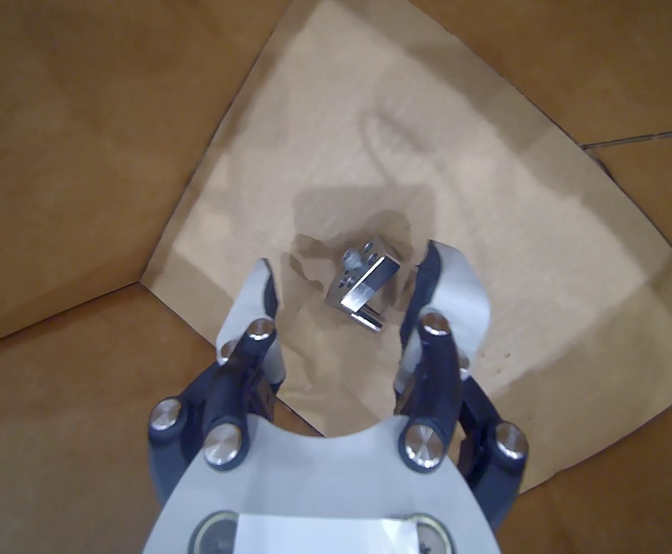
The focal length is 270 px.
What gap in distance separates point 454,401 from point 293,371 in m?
0.124

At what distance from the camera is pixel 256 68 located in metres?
0.119

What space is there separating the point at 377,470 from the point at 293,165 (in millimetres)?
127

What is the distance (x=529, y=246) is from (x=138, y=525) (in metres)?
0.206

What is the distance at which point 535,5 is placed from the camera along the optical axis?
62 mm

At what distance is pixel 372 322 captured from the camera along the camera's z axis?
0.143 metres

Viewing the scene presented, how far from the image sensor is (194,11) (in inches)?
3.15

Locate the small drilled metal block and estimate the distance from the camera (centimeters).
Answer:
(362, 284), 12.0 centimeters

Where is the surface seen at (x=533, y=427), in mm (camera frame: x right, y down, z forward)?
(116, 89, 152)

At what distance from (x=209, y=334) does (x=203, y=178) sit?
101 mm

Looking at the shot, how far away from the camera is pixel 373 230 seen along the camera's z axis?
0.440 ft

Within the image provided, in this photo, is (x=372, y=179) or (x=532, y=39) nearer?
(x=532, y=39)

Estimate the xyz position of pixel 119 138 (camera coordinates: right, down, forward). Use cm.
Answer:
(-8.4, -5.3, 9.4)

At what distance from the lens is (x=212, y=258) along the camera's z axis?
0.159 meters

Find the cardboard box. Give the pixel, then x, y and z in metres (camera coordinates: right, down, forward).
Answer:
[99, 145], at (-0.088, -0.049, 0.090)

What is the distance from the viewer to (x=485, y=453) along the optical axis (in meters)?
0.070

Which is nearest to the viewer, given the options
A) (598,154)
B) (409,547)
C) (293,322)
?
(409,547)

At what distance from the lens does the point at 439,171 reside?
0.390 feet

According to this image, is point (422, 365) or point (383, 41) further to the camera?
point (383, 41)
